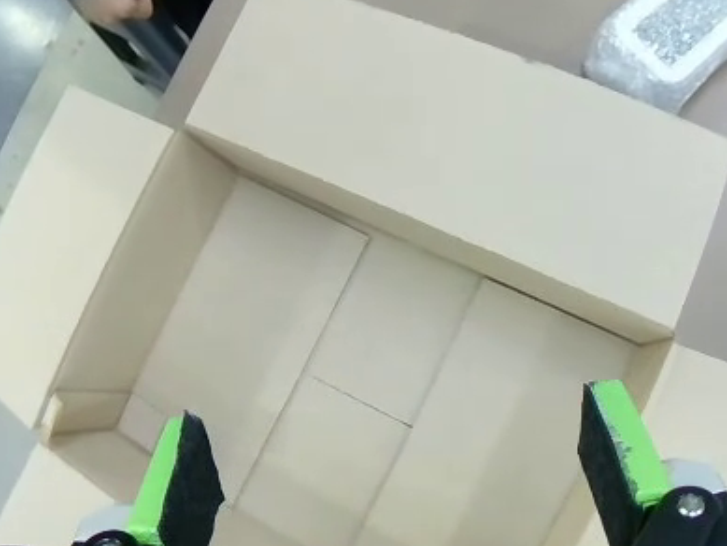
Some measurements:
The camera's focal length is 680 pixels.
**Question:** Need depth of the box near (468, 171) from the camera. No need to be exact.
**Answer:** approx. 16 inches

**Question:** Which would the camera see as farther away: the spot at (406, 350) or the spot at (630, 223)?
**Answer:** the spot at (406, 350)

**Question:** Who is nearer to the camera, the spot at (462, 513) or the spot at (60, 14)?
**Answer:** the spot at (462, 513)

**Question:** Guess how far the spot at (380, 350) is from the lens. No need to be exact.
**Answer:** approx. 20 inches

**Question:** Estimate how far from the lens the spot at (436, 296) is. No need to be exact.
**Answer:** approx. 19 inches

